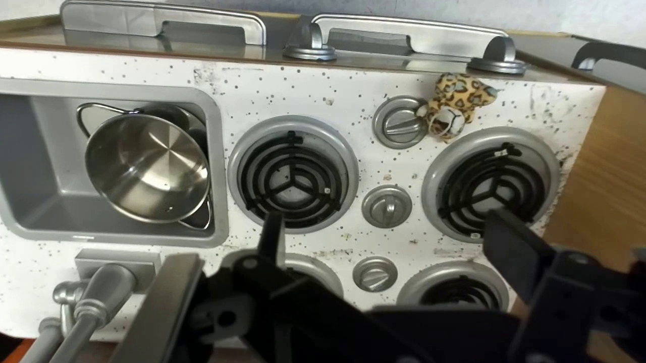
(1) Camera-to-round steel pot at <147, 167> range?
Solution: 407 millimetres or so.
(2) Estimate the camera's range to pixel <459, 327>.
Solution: I'd estimate 85 millimetres.
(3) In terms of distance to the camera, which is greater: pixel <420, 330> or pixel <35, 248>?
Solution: Pixel <35, 248>, it's more distant.
